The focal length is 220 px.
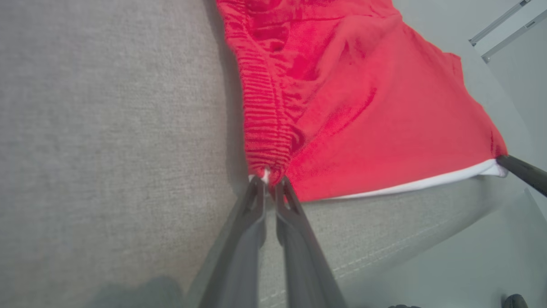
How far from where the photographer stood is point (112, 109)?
10.5 cm

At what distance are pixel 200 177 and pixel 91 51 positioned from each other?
0.278 feet

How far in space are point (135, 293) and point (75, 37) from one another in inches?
5.02

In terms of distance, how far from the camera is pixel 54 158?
0.088 m

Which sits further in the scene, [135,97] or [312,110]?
[312,110]

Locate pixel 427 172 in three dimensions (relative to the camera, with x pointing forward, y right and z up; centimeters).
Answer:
(20.1, 14.3, -1.7)

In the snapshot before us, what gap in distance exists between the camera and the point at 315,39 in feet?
0.575

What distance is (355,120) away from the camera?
175 mm

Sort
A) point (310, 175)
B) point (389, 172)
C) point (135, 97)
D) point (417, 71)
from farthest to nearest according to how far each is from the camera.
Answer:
point (417, 71) → point (389, 172) → point (310, 175) → point (135, 97)

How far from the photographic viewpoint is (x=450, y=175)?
214 millimetres

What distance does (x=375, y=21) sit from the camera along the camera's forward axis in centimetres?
21.1

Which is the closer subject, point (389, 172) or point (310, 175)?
point (310, 175)

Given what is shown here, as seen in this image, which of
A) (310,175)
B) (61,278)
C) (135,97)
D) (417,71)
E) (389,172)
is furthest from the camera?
(417,71)

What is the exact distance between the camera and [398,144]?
19.5 cm

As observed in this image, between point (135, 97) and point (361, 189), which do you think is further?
point (361, 189)

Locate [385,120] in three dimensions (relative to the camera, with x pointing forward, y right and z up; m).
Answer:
(0.195, 0.099, 0.030)

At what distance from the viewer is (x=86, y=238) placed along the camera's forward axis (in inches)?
3.36

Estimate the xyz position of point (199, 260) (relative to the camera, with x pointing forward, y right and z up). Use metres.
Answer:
(0.103, -0.035, -0.051)

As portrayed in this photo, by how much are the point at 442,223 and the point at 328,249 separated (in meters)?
0.134

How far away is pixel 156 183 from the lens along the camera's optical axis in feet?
0.339

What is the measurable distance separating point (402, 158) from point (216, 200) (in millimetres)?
163

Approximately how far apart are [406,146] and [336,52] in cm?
10.3

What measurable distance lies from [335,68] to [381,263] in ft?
0.493
